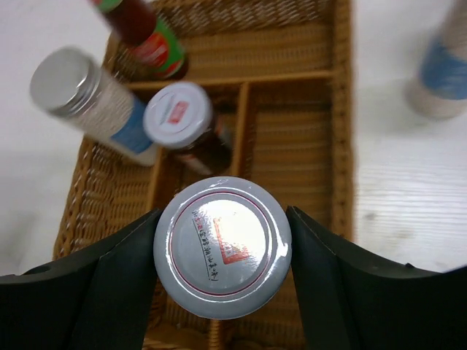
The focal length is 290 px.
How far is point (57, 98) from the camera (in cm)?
22.4
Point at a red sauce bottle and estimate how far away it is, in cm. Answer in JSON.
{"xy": [151, 41], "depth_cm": 31.3}
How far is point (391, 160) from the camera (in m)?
0.29
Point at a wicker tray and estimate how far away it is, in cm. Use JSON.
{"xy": [270, 60], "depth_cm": 35.3}
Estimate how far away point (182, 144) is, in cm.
25.0
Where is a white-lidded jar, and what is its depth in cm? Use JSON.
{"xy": [222, 240], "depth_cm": 12.1}
